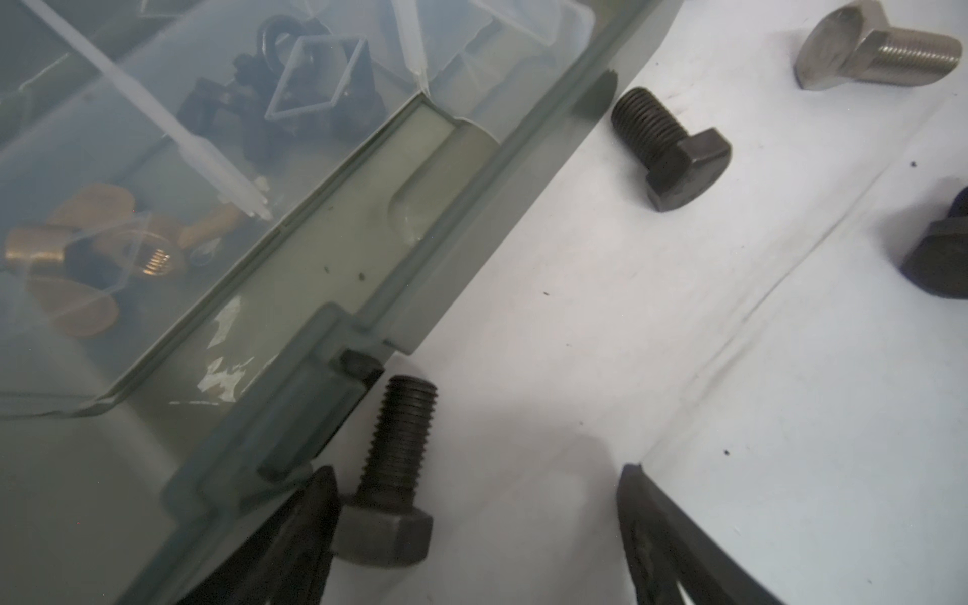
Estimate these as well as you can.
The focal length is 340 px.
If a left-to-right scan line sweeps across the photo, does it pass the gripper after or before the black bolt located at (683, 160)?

Before.

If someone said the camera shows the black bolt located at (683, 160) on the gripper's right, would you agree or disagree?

Agree.

